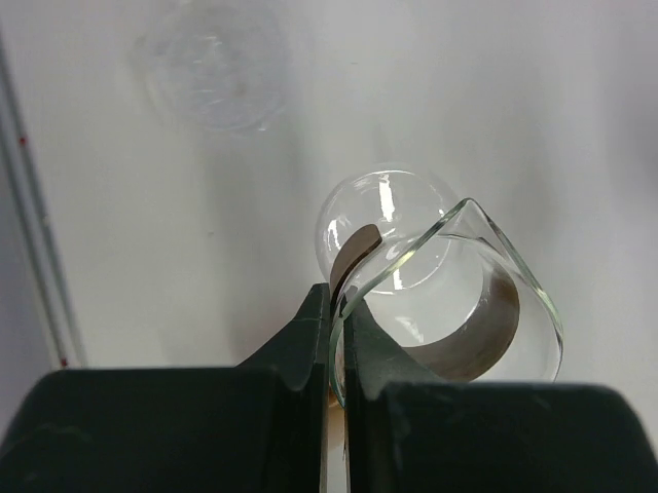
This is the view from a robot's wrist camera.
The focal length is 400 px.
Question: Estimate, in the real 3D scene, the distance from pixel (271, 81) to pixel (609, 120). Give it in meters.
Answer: Around 0.346m

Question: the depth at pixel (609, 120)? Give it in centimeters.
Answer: Around 40.9cm

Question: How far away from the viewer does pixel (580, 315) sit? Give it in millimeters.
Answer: Around 427mm

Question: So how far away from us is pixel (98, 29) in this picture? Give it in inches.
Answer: Around 14.8in

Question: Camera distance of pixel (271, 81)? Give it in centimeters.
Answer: Around 38.9cm

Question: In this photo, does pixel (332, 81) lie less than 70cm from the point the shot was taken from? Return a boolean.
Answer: True

